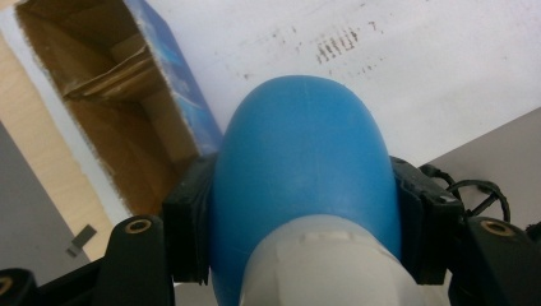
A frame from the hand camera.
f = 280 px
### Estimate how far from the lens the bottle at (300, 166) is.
Approximately 7.7 centimetres.

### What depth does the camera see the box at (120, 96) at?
Around 35.8 centimetres.

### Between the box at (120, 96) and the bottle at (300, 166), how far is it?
Best guess: 35.6 centimetres.

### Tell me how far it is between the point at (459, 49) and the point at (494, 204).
Estimated: 95.8 centimetres.

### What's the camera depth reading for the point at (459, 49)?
Estimated at 44.2 centimetres.

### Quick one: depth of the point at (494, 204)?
The camera is 109.8 centimetres from the point at (494, 204).

